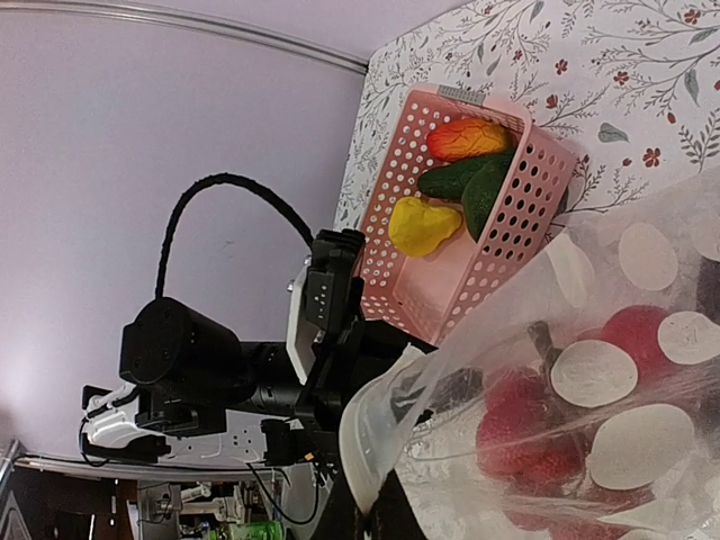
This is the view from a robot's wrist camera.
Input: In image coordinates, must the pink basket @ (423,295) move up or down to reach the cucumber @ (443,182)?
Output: up
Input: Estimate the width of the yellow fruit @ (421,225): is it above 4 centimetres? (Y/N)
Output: Y
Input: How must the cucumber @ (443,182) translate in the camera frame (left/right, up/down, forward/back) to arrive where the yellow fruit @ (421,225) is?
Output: left by 2.3 centimetres, down by 4.5 centimetres, forward by 1.8 centimetres
